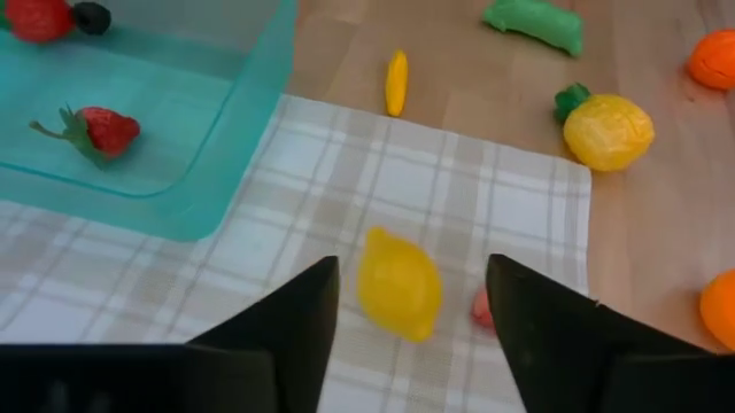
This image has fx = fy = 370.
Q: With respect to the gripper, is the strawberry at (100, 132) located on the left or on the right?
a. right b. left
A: b.
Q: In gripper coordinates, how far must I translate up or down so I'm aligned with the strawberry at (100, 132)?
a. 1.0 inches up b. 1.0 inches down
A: a.
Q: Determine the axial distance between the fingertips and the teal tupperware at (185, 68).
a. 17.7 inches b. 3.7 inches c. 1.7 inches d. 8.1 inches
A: d.
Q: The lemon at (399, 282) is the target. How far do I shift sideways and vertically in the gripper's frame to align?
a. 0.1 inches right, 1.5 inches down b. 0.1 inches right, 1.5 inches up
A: a.
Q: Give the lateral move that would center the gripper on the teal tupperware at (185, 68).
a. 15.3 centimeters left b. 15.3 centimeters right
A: a.
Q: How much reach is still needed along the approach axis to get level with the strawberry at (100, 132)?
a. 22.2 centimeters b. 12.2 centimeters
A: b.
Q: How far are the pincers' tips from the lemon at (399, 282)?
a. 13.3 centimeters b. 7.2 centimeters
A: b.
